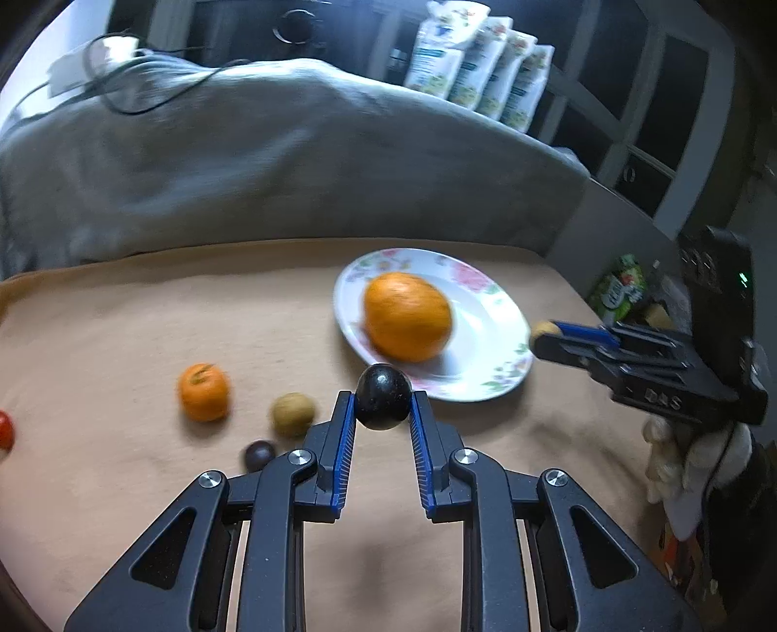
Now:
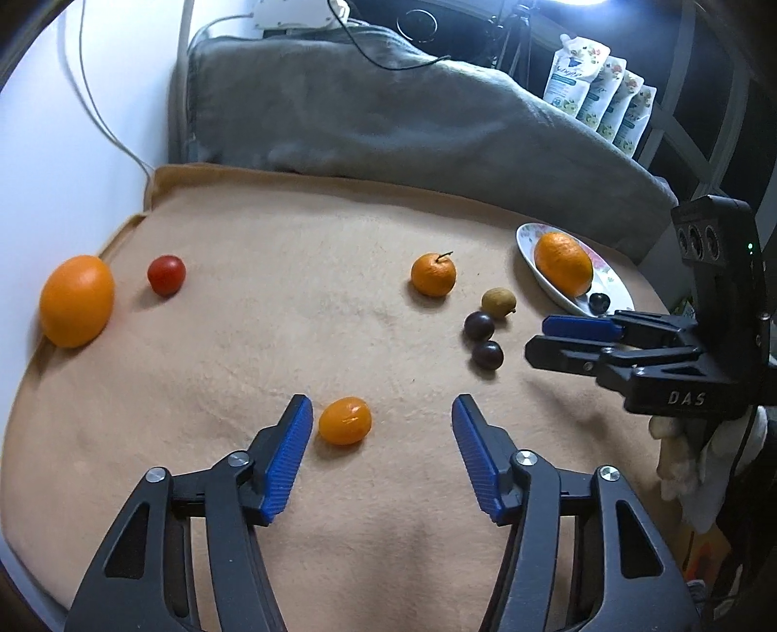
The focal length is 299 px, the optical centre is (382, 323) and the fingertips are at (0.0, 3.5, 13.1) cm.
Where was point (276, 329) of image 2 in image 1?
[74, 487]
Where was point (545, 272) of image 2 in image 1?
[374, 339]
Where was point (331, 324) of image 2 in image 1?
[112, 476]
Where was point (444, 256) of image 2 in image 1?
[205, 372]
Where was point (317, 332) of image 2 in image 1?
[102, 489]
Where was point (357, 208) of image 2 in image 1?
[148, 295]
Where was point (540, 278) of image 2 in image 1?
[362, 353]
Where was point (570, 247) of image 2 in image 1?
[406, 299]
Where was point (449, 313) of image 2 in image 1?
[229, 440]
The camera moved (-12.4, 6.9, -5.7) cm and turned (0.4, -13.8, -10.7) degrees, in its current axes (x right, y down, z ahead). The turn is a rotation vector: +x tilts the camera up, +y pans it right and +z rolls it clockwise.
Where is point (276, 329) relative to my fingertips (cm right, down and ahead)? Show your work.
In image 1: (74, 487)
Lens distortion: too large to triangulate
Estimated depth: about 19.4 cm
Right of the camera: about -7.2 cm
Down from the camera: about 0.4 cm
Offset = (right, down, depth) - fingertips = (-7.2, 0.4, 19.4) - (0.0, 3.5, 13.1) = (-7.2, -3.1, 6.3) cm
Would the fingertips close on that exact spot? no
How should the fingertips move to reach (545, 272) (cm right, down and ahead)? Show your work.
In image 1: (374, 339)
Lens distortion: too large to triangulate
Estimated depth: about 27.1 cm
Right of the camera: about 16.6 cm
Down from the camera: about -5.2 cm
Offset = (right, down, depth) - fingertips = (16.6, -5.2, 27.1) - (0.0, 3.5, 13.1) = (16.6, -8.7, 14.0) cm
Would the fingertips close on that exact spot? no
